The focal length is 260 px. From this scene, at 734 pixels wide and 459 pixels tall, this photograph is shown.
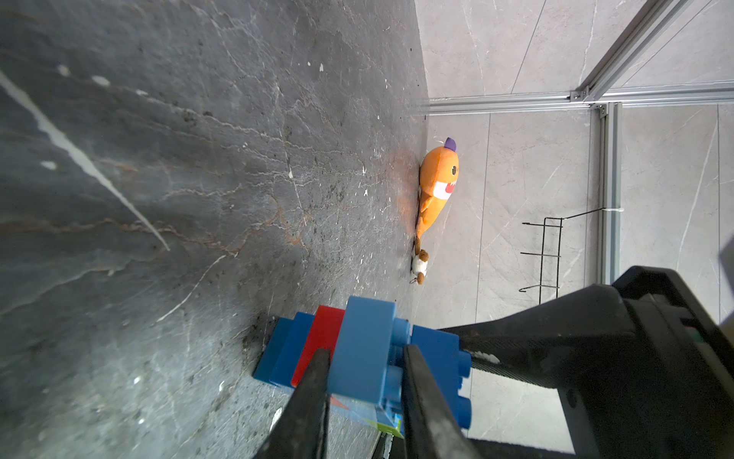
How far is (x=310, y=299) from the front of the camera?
0.621ft

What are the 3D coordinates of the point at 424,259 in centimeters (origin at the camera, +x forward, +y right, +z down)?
(63.5, 14.7, 9.1)

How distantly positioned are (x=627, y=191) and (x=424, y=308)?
0.585m

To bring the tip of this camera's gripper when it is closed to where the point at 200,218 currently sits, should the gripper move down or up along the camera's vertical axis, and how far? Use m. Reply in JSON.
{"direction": "up", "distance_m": 0.051}

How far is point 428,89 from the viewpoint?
2.424 ft

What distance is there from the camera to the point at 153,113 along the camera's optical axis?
0.275 ft

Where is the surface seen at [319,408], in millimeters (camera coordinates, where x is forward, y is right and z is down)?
(73, -13, 50)

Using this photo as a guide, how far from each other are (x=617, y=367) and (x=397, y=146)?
35.6 centimetres

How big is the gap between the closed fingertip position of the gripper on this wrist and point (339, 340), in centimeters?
1.3

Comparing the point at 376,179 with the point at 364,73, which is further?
the point at 376,179

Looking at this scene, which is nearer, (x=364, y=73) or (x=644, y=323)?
(x=644, y=323)

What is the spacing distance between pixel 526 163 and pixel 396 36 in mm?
560

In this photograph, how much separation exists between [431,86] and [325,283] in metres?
0.683

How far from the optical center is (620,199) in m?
0.634

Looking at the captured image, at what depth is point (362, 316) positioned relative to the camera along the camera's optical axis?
10.0 centimetres

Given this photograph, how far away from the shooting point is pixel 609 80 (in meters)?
0.583

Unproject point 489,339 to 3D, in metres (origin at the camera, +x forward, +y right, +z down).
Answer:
(0.111, 0.054, 0.049)

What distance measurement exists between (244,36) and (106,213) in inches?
3.45

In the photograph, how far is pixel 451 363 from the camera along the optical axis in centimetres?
10.4

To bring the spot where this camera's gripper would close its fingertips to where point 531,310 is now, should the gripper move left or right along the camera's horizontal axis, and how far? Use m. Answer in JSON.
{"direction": "right", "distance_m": 0.071}

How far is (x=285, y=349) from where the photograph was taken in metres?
0.133

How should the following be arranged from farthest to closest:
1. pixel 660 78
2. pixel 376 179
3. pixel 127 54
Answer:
pixel 660 78
pixel 376 179
pixel 127 54

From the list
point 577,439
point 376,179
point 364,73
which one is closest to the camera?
point 577,439

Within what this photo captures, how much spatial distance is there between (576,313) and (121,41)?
0.179 meters

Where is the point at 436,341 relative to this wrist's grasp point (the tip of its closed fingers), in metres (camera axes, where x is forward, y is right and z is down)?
(0.016, 0.031, -0.001)

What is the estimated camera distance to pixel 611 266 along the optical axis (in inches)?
24.11

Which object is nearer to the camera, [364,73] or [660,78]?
[364,73]
